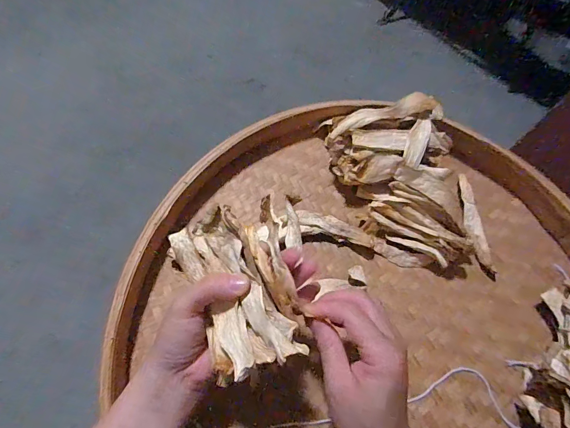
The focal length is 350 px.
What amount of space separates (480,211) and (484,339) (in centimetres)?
16.3

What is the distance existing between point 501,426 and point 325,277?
0.23m

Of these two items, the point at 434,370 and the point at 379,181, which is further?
the point at 379,181

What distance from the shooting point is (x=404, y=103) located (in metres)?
0.43

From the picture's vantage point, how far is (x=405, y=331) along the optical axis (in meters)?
0.39

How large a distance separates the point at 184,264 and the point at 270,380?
165 mm

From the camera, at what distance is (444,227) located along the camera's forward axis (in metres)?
0.41

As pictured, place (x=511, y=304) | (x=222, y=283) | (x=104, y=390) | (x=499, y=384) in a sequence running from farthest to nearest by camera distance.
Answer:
(x=511, y=304), (x=499, y=384), (x=104, y=390), (x=222, y=283)

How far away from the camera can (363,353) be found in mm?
261

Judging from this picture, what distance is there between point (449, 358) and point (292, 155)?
1.004 ft

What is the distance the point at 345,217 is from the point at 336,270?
72mm

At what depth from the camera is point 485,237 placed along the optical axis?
45.3cm

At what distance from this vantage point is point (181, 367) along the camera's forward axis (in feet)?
0.89

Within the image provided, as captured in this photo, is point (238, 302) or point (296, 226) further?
point (296, 226)

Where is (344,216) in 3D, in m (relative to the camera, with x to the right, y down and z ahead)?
(0.076, 0.003, 0.448)

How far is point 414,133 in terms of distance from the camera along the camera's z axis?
426 millimetres

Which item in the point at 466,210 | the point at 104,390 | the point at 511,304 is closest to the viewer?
the point at 104,390

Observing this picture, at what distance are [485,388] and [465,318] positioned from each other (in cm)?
7.2

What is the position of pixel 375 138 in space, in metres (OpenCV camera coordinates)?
(0.108, -0.090, 0.420)

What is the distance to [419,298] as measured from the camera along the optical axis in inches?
16.04

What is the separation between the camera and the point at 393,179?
432mm

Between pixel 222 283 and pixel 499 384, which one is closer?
pixel 222 283

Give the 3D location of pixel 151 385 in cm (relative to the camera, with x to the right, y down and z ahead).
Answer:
(-10.4, 13.4, 27.1)
